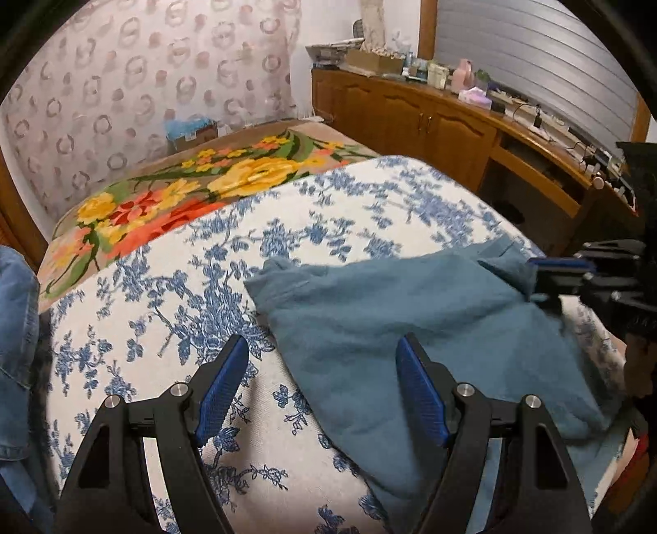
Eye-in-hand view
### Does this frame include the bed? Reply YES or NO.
YES

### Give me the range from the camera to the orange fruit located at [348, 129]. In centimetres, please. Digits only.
no orange fruit in view

